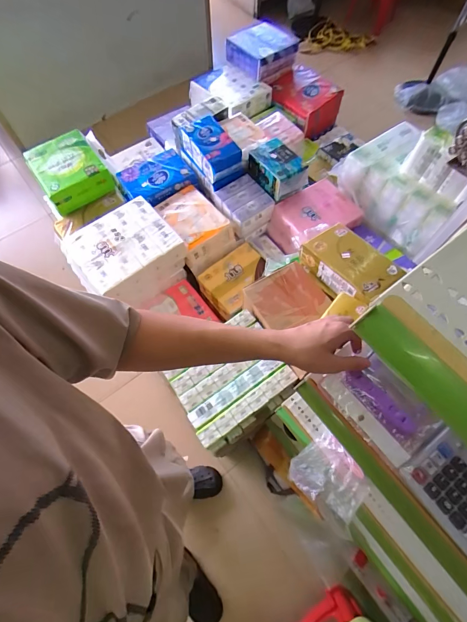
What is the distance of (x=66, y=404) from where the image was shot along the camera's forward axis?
302mm

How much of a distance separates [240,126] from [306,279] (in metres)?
0.849

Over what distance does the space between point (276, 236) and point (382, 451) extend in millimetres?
1116

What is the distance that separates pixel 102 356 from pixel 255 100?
6.059ft

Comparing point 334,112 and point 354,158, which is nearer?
point 354,158

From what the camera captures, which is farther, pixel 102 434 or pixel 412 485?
pixel 412 485

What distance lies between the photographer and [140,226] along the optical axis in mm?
1197

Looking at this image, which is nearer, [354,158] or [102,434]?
[102,434]

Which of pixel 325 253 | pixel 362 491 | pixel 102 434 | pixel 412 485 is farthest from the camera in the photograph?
pixel 325 253

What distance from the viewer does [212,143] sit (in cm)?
127.5

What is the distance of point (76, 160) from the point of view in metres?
1.446

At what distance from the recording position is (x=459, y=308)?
0.246m

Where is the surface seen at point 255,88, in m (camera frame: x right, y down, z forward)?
(0.119, -1.205, 1.731)

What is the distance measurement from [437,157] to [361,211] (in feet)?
0.974

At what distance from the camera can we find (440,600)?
2.036 feet

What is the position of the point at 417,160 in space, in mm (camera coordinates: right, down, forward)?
(667, -545, 1158)

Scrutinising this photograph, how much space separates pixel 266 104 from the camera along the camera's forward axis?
1.753 metres

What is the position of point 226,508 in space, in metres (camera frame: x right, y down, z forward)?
(-0.028, 0.842, 1.363)

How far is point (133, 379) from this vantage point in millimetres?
1623

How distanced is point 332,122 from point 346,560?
2.147 m

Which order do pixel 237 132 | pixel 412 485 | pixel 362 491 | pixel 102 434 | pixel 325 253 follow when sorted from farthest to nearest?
pixel 237 132 > pixel 325 253 > pixel 362 491 > pixel 412 485 > pixel 102 434

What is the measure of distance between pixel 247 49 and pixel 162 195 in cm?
106.1

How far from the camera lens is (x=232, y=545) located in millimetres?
1335
